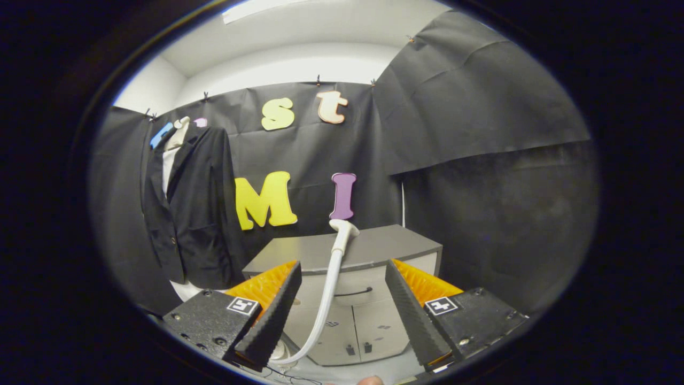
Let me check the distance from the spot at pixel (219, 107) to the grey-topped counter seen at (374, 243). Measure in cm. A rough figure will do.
Close to 126cm.

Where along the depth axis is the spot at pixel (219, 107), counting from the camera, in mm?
Close to 734mm.

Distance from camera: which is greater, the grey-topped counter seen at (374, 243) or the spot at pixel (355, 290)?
The grey-topped counter seen at (374, 243) is further away.

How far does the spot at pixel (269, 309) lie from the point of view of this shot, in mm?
It's about 67mm away.

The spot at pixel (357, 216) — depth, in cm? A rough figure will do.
It's about 105cm away.

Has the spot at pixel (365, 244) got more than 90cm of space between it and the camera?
No.

